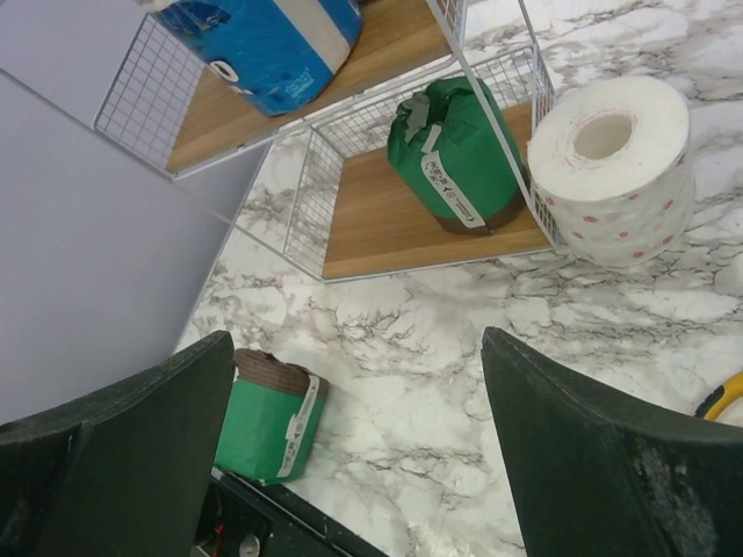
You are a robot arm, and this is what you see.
| the white roll at [610, 157] estimated length | 0.153 m |
| the green roll at [276, 399] depth estimate | 0.461 m |
| the white roll at [610, 157] depth (from camera) | 0.328 m |
